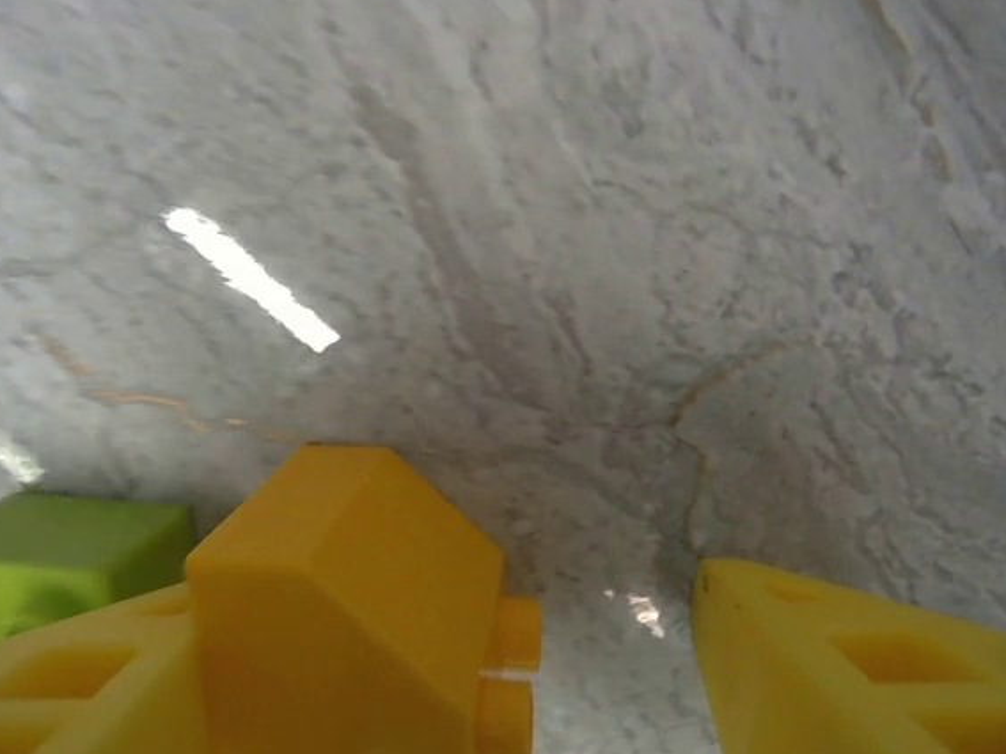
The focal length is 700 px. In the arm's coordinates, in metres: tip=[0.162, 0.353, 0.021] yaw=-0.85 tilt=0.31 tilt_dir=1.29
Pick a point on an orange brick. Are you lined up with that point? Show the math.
Orange brick: at (346, 591)
Where the gripper would land: (480, 596)
Error right in the image ≈ -0.010 m
Error up in the image ≈ 0.013 m
Image right, in the arm's axes = (cos(yaw), sin(yaw)) = (cos(-0.85), sin(-0.85)) = (0.660, -0.751)
Image up, in the arm's axes = (-sin(yaw), cos(yaw)) = (0.751, 0.660)
Move = error right × image right + error up × image up = -0.010 × (0.660, -0.751) + 0.013 × (0.751, 0.660) = (0.003, 0.016) m
New position = tip + move = (0.162, 0.353) + (0.003, 0.016) = (0.165, 0.369) m
Distance to move = √(0.003² + 0.016²) = 0.016 m
Lined up (within 0.02 m)? 0.016 < 0.02, so yes
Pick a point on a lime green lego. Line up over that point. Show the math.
Lime green lego: at (31, 561)
Where the gripper would land: (480, 596)
Error right in the image ≈ -0.057 m
Error up in the image ≈ 0.008 m
Image right, in the arm's axes = (cos(yaw), sin(yaw)) = (cos(-0.85), sin(-0.85)) = (0.660, -0.751)
Image up, in the arm's axes = (-sin(yaw), cos(yaw)) = (0.751, 0.660)
Move = error right × image right + error up × image up = -0.057 × (0.660, -0.751) + 0.008 × (0.751, 0.660) = (-0.032, 0.048) m
New position = tip + move = (0.162, 0.353) + (-0.032, 0.048) = (0.130, 0.401) m
Distance to move = √((-0.032)² + 0.048²) = 0.058 m
Lined up before the move (within 0.02 m)? 0.058 ≥ 0.02, so no
